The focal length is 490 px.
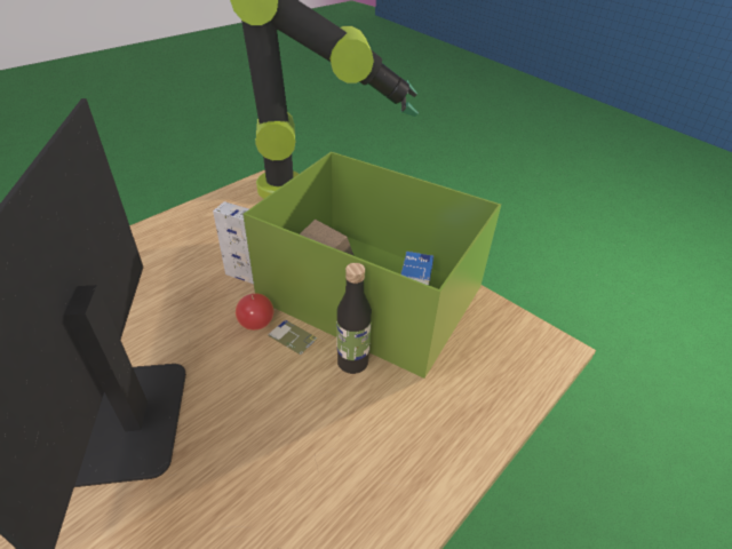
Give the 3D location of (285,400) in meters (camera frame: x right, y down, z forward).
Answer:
(-0.142, 0.223, 0.867)

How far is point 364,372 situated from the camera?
0.920 meters

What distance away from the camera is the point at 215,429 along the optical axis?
820mm

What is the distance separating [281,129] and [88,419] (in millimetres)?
801

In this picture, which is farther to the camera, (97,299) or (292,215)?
(292,215)

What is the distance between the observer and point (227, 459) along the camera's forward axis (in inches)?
30.74

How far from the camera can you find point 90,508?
0.716m

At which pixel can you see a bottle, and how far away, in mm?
[353, 323], 827 mm

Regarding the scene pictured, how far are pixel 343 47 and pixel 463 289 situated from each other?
0.623 m

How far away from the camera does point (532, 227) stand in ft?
8.603

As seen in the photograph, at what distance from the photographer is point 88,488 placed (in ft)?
2.419

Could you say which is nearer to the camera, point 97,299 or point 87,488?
point 97,299

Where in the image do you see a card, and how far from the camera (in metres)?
(292, 336), 0.979 metres

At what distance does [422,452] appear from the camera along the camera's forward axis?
2.629ft

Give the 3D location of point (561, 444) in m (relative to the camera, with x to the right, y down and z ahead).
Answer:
(0.656, 0.572, 1.654)

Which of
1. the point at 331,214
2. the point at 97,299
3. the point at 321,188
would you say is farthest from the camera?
the point at 331,214

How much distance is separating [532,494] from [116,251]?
4.496ft

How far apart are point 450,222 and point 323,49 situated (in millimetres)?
501

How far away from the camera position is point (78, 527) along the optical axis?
695 mm

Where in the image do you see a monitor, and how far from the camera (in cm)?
[72, 341], 64.4 cm
